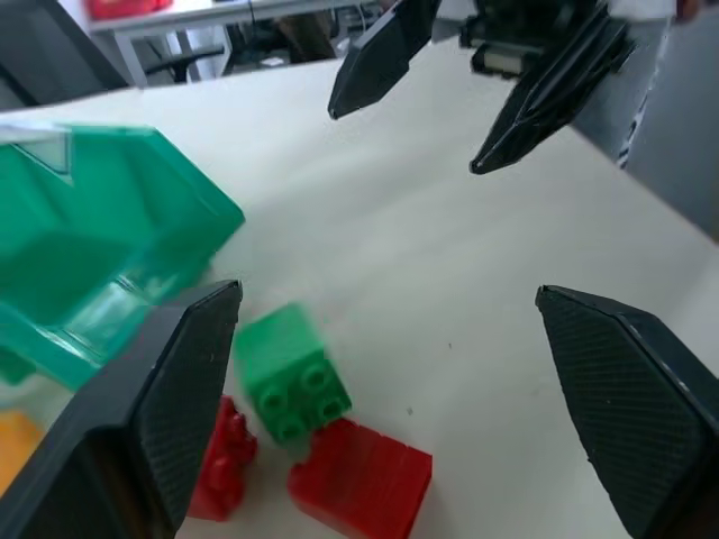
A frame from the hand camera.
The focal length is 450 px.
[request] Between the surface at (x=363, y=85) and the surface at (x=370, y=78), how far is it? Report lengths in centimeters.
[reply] approximately 0.5 centimeters
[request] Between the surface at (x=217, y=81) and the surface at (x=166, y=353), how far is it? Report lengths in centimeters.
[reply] approximately 64.7 centimeters
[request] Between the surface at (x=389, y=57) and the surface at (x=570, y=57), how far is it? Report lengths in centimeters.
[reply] approximately 8.1 centimeters
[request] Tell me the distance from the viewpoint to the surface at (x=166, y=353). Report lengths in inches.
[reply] approximately 2.6 inches
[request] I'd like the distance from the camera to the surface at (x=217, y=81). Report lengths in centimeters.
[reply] approximately 62.2 centimeters
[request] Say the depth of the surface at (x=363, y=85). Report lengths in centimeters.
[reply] approximately 20.5 centimeters
